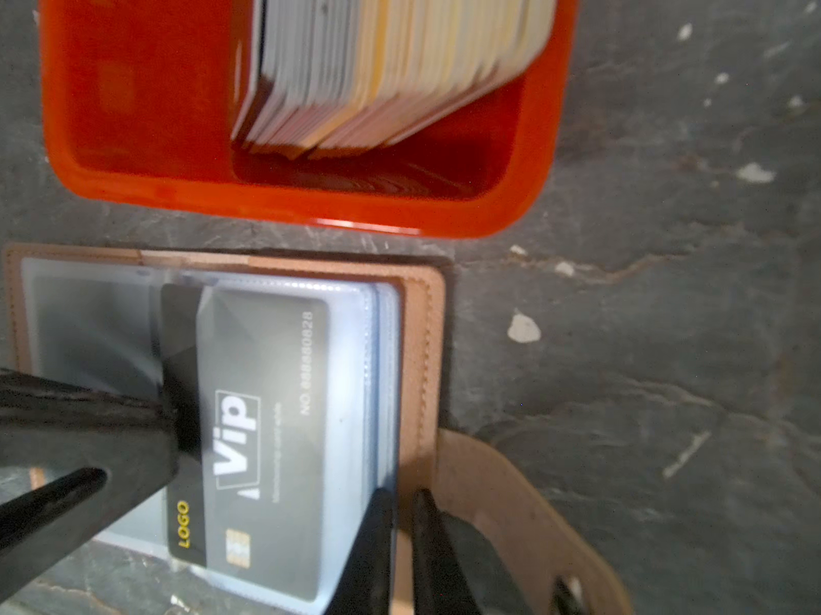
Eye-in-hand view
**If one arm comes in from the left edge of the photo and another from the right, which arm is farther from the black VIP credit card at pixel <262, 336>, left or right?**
right

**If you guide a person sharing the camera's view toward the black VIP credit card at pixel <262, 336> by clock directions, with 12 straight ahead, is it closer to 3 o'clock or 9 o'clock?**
9 o'clock

